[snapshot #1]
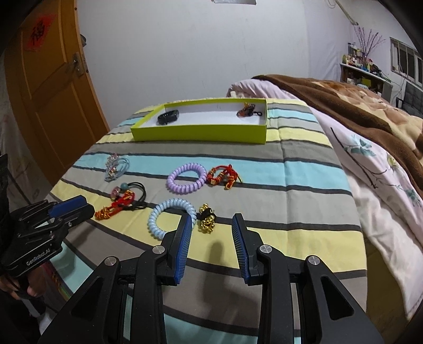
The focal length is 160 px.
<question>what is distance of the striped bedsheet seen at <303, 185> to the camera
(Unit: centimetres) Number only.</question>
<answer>17.3</answer>
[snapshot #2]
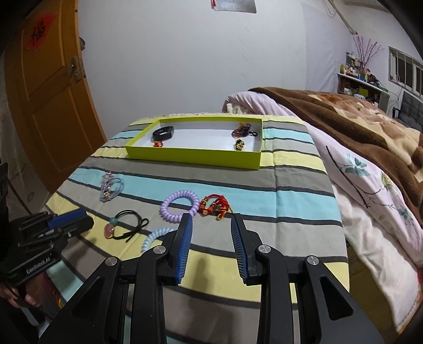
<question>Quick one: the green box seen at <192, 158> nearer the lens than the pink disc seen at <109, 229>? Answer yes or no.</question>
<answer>No</answer>
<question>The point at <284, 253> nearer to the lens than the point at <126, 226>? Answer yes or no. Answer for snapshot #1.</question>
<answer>Yes</answer>
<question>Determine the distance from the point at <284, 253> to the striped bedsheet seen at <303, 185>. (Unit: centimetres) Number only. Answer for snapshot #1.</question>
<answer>9.0</answer>
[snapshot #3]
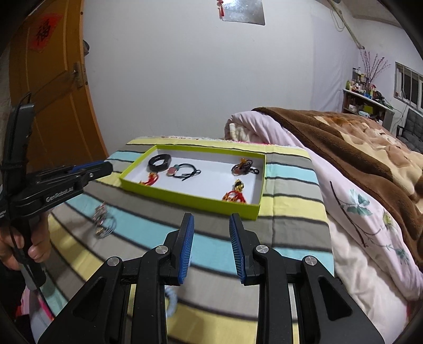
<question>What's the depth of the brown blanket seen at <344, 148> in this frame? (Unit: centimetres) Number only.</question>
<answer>43.4</answer>
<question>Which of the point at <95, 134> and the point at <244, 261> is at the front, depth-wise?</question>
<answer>point at <244, 261></answer>
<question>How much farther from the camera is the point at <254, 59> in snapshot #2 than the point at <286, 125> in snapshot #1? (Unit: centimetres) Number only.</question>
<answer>85.2</answer>
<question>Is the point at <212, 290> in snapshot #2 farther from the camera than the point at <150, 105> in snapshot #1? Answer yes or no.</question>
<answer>No</answer>
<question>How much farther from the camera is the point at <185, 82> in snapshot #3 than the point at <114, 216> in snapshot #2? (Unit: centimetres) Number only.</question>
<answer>90.2</answer>
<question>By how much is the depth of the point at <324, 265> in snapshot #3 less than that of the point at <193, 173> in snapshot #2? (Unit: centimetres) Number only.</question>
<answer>11.2</answer>
